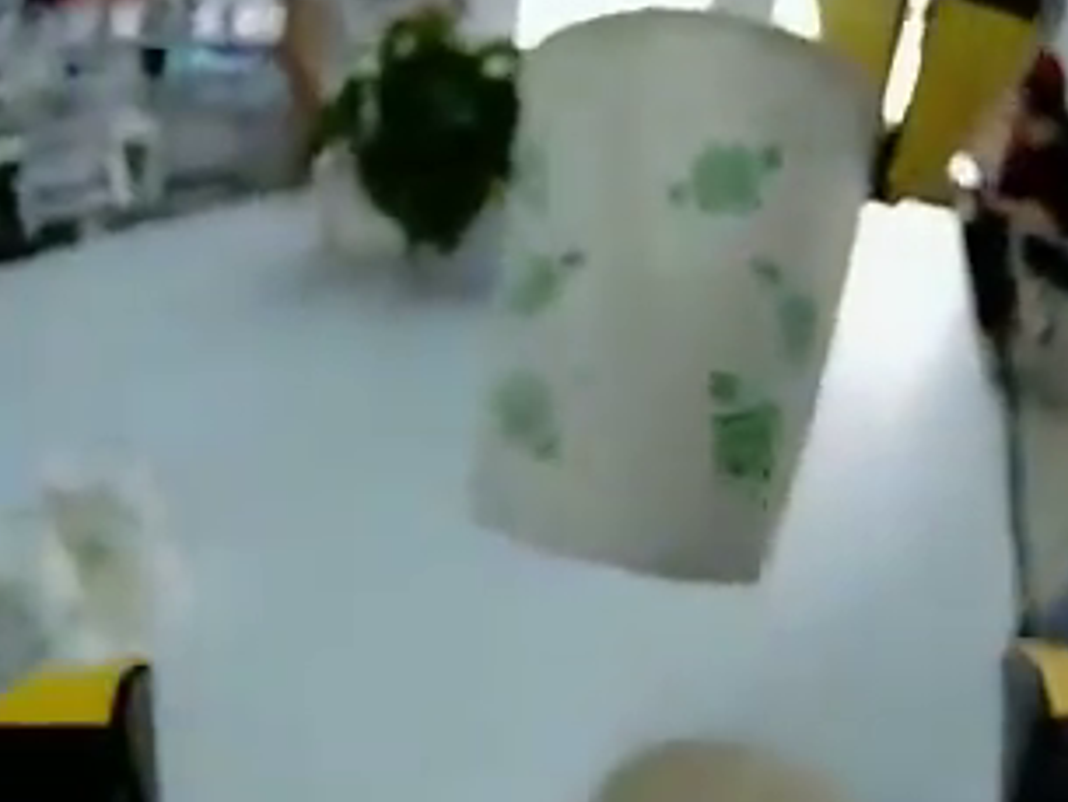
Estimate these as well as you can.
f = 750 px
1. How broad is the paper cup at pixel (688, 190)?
approx. 5.0 cm
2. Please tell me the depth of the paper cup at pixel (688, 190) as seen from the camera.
approx. 10.1 cm
